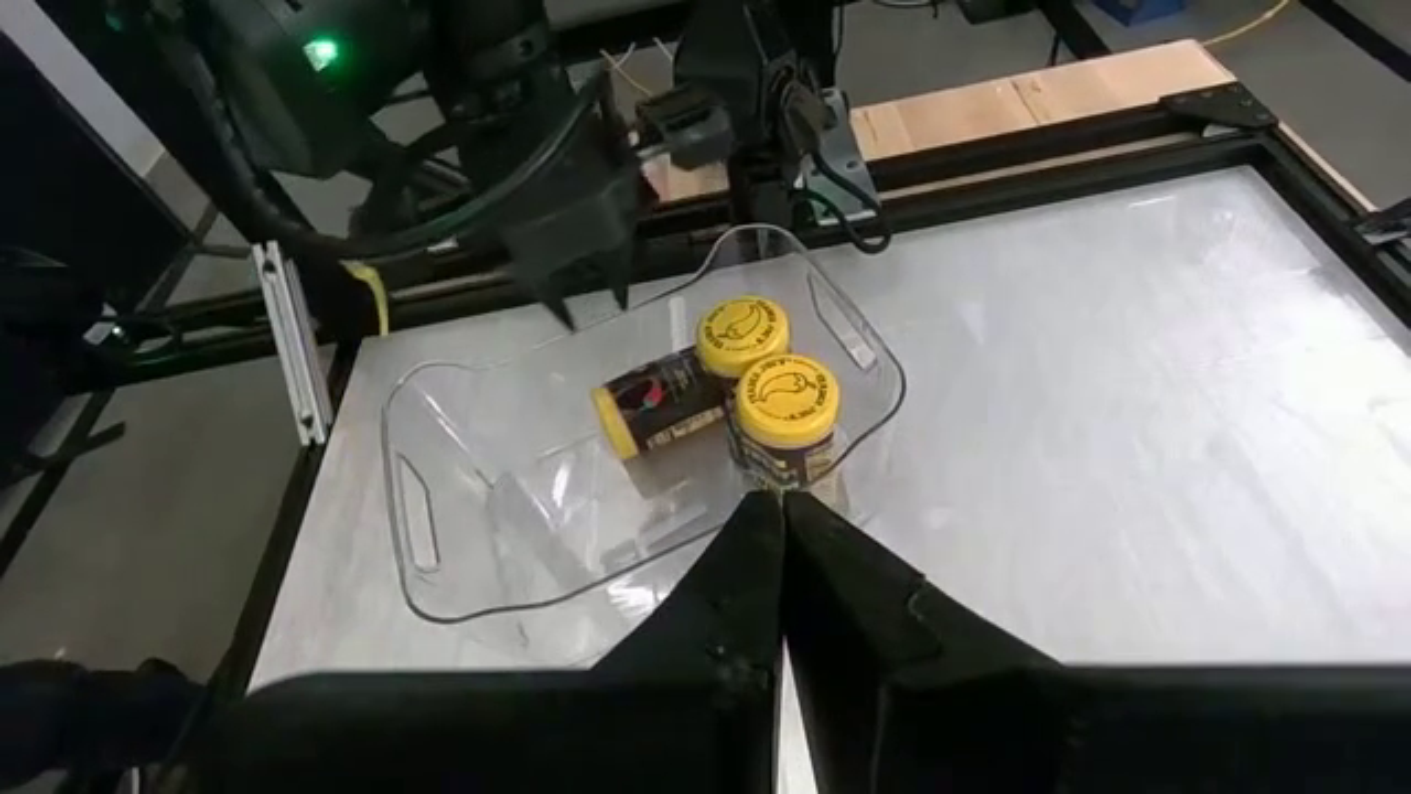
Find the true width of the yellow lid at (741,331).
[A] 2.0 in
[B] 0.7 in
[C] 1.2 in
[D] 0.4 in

A

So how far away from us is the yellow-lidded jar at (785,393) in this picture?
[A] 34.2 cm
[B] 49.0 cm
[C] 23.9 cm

A

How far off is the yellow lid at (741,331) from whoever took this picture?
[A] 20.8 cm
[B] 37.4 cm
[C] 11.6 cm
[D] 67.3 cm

B

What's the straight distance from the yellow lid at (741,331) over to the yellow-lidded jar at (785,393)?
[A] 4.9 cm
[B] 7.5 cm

A

